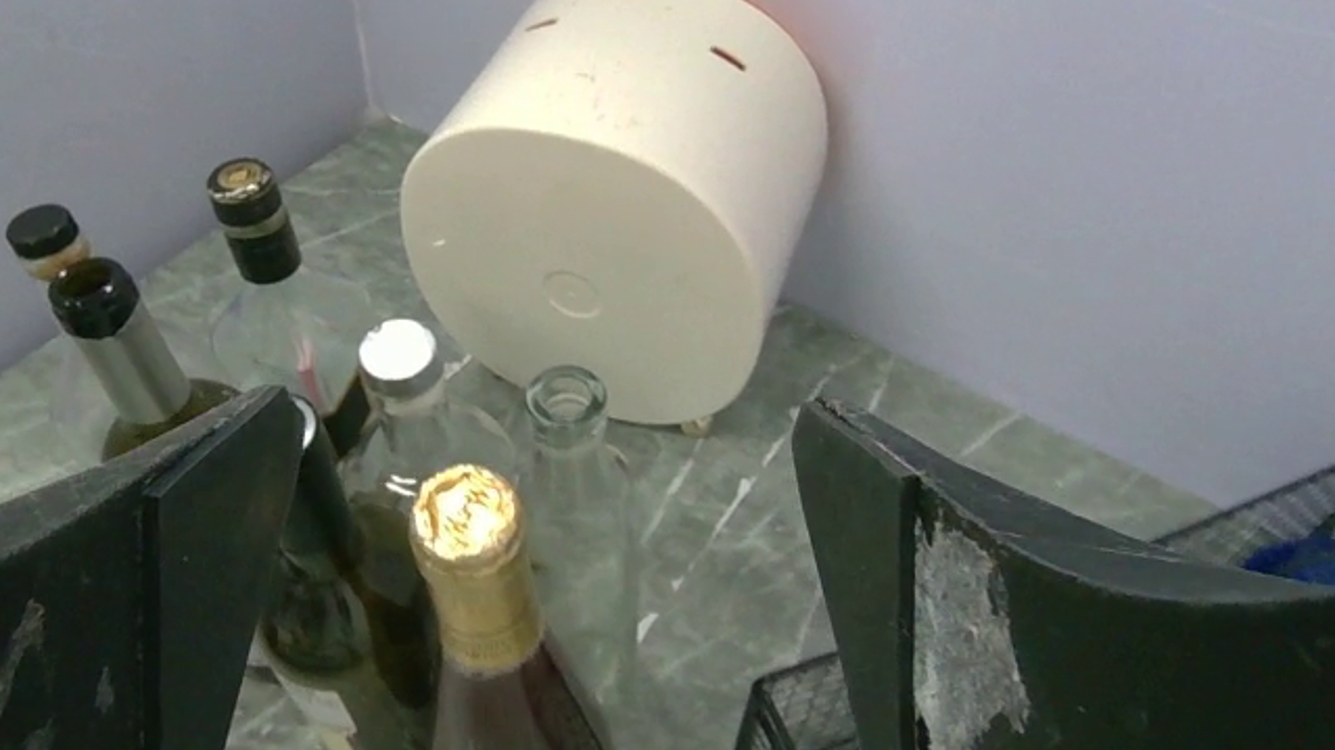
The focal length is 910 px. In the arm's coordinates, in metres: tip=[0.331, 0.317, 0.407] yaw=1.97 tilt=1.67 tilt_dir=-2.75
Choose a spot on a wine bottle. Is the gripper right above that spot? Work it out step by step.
Wine bottle: at (523, 748)
Going straight down, the gripper lands: below the picture
Error right in the picture ≈ -0.016 m
Error up in the picture ≈ 0.013 m
Picture right, in the arm's axes = (cos(yaw), sin(yaw)) = (cos(1.97), sin(1.97)) = (-0.389, 0.921)
Picture up, in the arm's axes = (-sin(yaw), cos(yaw)) = (-0.921, -0.389)
Move = error right · picture right + error up · picture up = -0.016 · (-0.389, 0.921) + 0.013 · (-0.921, -0.389) = (-0.006, -0.020) m
New position = tip + move = (0.331, 0.317) + (-0.006, -0.020) = (0.325, 0.297) m
Length of the move = √((-0.006)² + (-0.020)²) = 0.021 m
Lined up (within 0.02 m)? 0.021 ≥ 0.02, so no
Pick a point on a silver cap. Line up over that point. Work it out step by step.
Silver cap: at (400, 356)
Going straight down, the gripper lands: below the picture
Error right in the picture ≈ -0.072 m
Error up in the picture ≈ 0.159 m
Picture right, in the arm's axes = (cos(yaw), sin(yaw)) = (cos(1.97), sin(1.97)) = (-0.389, 0.921)
Picture up, in the arm's axes = (-sin(yaw), cos(yaw)) = (-0.921, -0.389)
Move = error right · picture right + error up · picture up = -0.072 · (-0.389, 0.921) + 0.159 · (-0.921, -0.389) = (-0.118, -0.128) m
New position = tip + move = (0.331, 0.317) + (-0.118, -0.128) = (0.213, 0.189) m
Length of the move = √((-0.118)² + (-0.128)²) = 0.174 m
Lined up before the move (within 0.02 m)? 0.174 ≥ 0.02, so no
